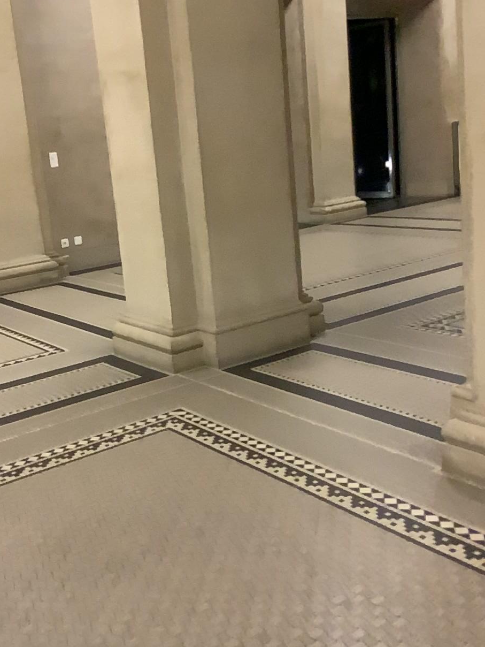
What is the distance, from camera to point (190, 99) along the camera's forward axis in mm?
4582

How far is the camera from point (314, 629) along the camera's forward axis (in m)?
2.38

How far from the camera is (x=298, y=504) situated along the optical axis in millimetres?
3133

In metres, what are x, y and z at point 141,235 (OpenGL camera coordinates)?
(-0.59, 0.52, -4.95)

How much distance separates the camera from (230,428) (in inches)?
155

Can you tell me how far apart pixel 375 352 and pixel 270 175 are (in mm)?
1183

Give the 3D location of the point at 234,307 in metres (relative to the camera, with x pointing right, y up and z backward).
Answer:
(-0.05, 0.09, -4.98)

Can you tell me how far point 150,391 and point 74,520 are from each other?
146 centimetres

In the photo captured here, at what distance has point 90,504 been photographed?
324 centimetres

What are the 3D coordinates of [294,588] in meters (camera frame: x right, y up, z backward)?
(0.15, -0.79, -2.59)

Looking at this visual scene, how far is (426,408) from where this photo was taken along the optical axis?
13.0 feet

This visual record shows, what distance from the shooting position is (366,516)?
3.00m

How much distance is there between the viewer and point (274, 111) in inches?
193

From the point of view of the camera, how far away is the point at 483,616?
240 centimetres
